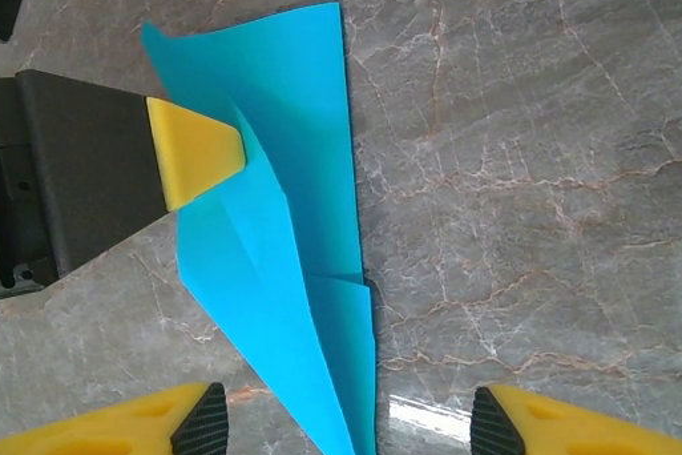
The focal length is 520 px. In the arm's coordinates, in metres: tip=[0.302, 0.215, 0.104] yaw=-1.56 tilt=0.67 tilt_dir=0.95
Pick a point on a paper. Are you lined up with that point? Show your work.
Paper: pixel (270, 262)
Where the gripper would land, going straight down: (496, 302)
Gap right in the picture ≈ -0.086 m
Gap up in the picture ≈ 0.006 m
Picture right, in the arm's axes = (cos(yaw), sin(yaw)) = (cos(-1.56), sin(-1.56)) = (0.011, -1.000)
Picture up, in the arm's axes = (-sin(yaw), cos(yaw)) = (1.000, 0.011)
Move = gap right · picture right + gap up · picture up = -0.086 · (0.011, -1.000) + 0.006 · (1.000, 0.011) = (0.005, 0.086) m
Goal = tip + move = (0.302, 0.215) + (0.005, 0.086) = (0.307, 0.301) m
Length of the move = √(0.005² + 0.086²) = 0.086 m
Lined up (within 0.02 m)? 0.086 ≥ 0.02, so no
